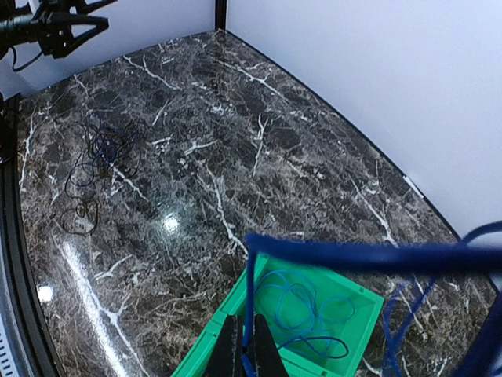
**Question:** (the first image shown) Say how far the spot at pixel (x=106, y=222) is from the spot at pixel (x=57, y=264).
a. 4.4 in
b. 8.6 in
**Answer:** a

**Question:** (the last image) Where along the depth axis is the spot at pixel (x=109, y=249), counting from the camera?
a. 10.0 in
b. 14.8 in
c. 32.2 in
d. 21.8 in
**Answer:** b

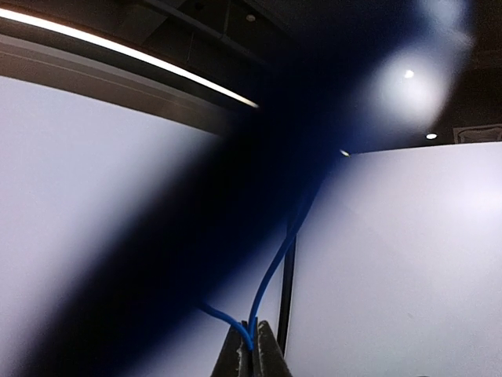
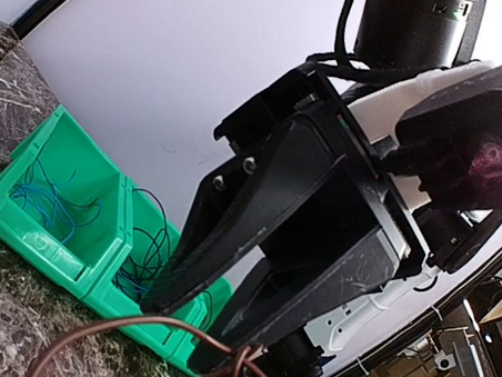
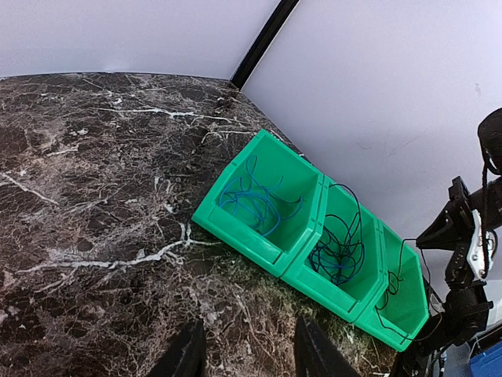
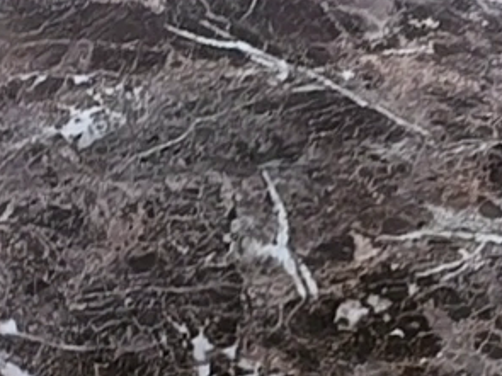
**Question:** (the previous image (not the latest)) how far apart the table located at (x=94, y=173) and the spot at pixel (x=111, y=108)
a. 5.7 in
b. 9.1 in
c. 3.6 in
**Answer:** a

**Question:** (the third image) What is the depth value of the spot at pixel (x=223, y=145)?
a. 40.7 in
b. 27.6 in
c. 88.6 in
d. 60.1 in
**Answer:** b

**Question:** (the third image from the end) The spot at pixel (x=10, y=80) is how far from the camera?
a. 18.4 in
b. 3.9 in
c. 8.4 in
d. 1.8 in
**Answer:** a

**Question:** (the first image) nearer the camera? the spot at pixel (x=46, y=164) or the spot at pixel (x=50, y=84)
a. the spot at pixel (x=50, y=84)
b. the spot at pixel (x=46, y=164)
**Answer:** b

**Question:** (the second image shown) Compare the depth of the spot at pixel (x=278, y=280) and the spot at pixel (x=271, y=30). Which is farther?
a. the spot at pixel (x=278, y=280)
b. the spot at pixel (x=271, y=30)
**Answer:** b

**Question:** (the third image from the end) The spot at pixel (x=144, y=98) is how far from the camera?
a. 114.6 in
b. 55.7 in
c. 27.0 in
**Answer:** c

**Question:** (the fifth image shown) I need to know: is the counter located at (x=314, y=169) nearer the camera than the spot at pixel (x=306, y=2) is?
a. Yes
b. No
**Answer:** a

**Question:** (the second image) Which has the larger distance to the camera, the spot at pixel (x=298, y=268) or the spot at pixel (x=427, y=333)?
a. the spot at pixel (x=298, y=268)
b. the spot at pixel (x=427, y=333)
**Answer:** a

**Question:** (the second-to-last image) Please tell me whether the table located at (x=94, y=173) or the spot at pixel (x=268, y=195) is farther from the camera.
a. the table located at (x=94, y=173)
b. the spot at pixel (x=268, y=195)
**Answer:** b

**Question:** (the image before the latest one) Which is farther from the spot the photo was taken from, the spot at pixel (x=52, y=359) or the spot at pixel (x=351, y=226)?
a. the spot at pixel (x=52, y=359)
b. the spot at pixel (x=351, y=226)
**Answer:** b

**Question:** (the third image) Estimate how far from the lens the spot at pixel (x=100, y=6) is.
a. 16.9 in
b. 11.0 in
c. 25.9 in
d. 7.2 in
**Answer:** c

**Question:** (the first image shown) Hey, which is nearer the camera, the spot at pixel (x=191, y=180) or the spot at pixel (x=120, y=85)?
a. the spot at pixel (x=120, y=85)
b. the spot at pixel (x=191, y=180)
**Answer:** b

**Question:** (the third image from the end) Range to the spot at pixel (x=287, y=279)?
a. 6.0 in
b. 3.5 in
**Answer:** a

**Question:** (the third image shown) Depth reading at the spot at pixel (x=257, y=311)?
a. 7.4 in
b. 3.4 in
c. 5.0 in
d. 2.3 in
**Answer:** c

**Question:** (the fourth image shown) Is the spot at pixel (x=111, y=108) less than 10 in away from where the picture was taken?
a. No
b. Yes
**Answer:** a

